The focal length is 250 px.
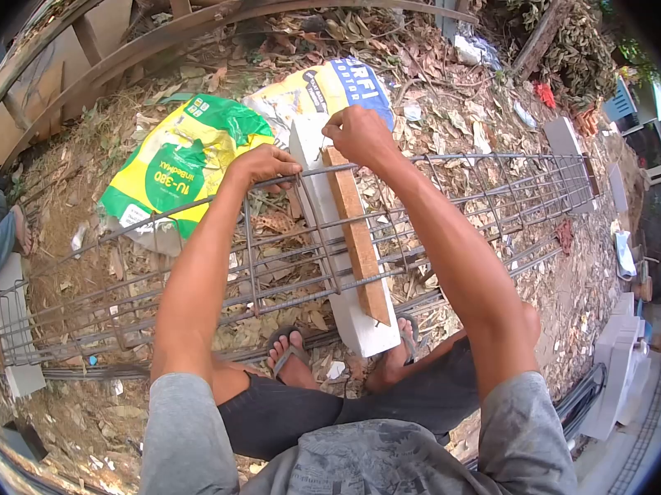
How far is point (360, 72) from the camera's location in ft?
2.358

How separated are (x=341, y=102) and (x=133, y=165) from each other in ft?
2.193

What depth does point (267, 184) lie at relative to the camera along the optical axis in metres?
0.446

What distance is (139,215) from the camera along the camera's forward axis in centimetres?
53.8

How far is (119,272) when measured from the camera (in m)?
0.569

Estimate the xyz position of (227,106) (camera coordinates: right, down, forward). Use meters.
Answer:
(-0.297, -0.425, 0.624)

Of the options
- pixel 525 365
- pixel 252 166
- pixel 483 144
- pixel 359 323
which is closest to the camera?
pixel 525 365

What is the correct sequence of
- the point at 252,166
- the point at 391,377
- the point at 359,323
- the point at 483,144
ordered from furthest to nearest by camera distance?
1. the point at 483,144
2. the point at 391,377
3. the point at 359,323
4. the point at 252,166

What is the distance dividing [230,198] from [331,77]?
62.5cm

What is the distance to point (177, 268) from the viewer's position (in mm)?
280

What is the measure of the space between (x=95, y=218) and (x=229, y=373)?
697 millimetres

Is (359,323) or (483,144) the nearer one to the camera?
(359,323)

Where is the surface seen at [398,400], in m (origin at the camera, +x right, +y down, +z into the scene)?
(0.144, 0.313, 0.441)

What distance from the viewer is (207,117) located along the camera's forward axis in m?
0.624

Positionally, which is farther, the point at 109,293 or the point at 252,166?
the point at 109,293

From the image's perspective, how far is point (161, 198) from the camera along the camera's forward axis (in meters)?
0.585

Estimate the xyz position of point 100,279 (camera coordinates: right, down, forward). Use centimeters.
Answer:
(-71.5, 8.6, 54.0)

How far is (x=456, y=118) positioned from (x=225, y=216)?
3.155ft

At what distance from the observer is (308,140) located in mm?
559

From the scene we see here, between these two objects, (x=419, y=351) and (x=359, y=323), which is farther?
(x=419, y=351)

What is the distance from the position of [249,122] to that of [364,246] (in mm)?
490

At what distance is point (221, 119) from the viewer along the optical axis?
60.8cm

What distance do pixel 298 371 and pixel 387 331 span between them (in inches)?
10.49
